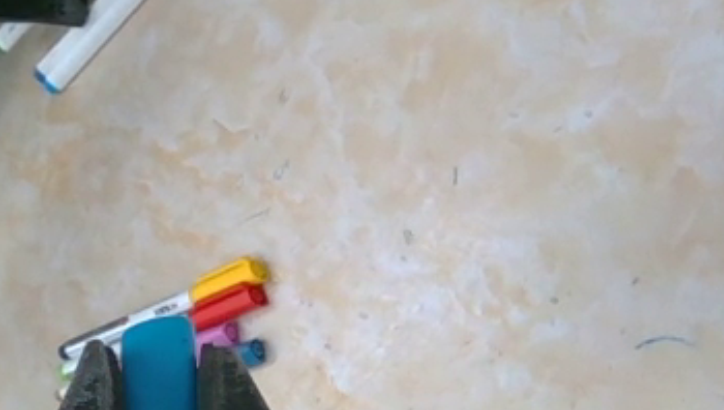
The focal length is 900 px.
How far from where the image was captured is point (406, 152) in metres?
0.394

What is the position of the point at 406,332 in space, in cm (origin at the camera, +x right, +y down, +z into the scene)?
(1.7, 5.2, 37.2)

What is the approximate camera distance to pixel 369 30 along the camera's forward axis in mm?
421

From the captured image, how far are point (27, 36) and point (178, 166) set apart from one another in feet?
0.631

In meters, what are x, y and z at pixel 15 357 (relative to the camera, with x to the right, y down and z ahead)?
(-0.205, 0.090, 0.503)

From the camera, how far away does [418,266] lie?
37.6cm

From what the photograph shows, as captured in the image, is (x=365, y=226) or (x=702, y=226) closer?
(x=702, y=226)

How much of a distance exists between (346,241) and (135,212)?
140 mm

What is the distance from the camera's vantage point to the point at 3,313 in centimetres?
51.9

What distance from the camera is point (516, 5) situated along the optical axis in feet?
1.257

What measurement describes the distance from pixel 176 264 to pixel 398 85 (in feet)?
0.472

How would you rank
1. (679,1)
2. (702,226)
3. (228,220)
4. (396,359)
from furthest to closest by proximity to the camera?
1. (228,220)
2. (396,359)
3. (679,1)
4. (702,226)

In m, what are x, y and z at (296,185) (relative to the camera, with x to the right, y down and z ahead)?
(-0.032, -0.009, 0.421)

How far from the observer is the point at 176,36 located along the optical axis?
0.492 meters

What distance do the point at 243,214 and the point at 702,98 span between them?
0.673 feet

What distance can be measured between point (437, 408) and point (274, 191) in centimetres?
13.2

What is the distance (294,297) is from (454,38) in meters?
0.132

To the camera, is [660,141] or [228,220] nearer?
[660,141]

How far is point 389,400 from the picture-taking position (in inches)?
14.47

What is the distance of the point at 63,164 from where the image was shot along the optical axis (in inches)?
20.53

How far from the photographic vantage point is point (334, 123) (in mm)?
419

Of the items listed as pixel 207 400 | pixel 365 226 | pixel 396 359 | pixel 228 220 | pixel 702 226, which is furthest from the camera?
pixel 228 220

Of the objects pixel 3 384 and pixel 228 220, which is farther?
pixel 3 384
